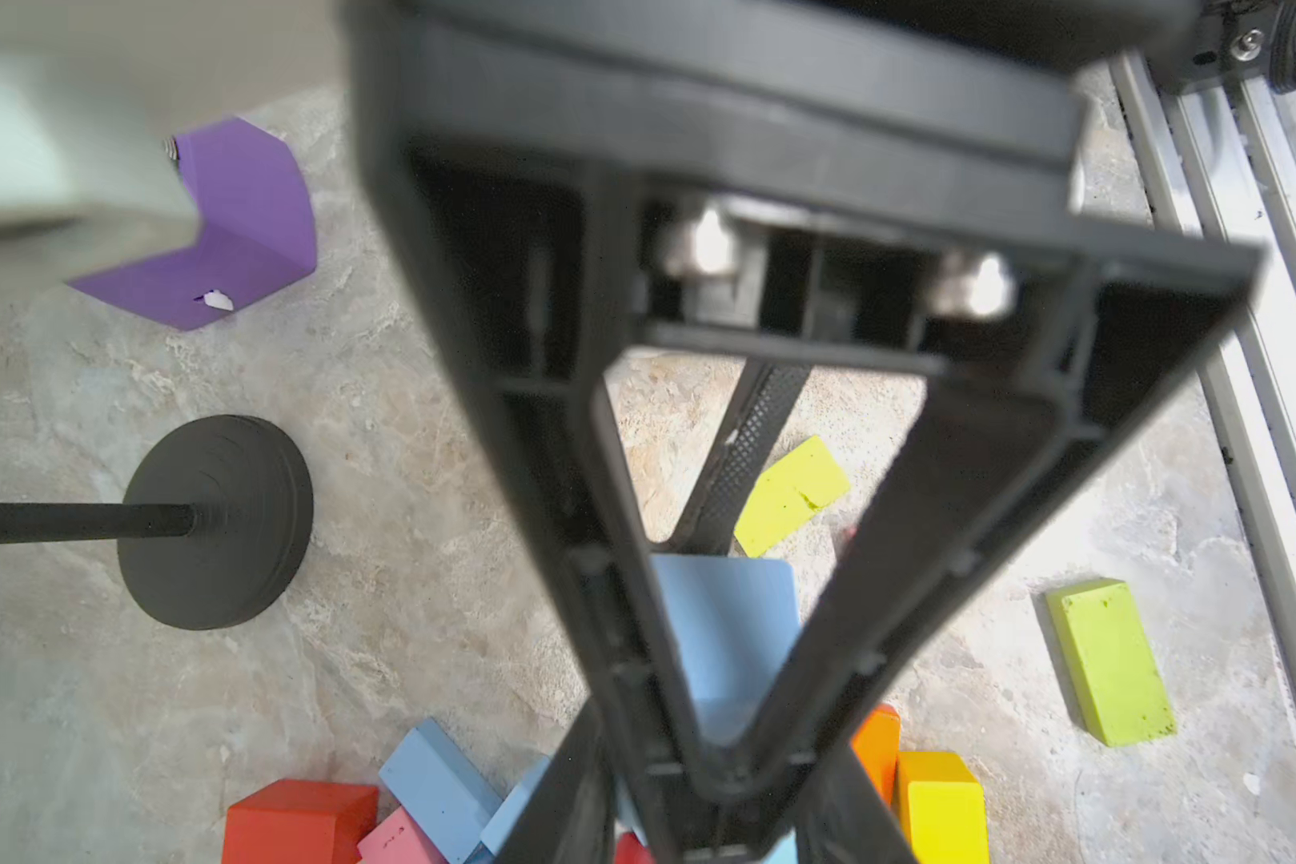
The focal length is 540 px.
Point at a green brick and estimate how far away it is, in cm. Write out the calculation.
Position in the image: (1121, 692)
Opposite edges: (1071, 676), (1150, 650)
Span in pixels = √((1150 − 1071)² + (676 − 650)²) = 83 px
Real span ≈ 3.5 cm
Depth = focal length × real span ÷ span in pixels = 540 × 3.5 ÷ 83 = 22.8 cm
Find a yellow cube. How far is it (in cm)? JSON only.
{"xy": [939, 792], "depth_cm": 21.8}
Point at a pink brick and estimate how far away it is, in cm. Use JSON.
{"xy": [395, 829], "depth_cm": 25.4}
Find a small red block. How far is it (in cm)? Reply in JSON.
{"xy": [298, 821], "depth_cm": 24.7}
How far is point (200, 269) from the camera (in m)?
0.288
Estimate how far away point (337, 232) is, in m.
0.324
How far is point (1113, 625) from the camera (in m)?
0.233
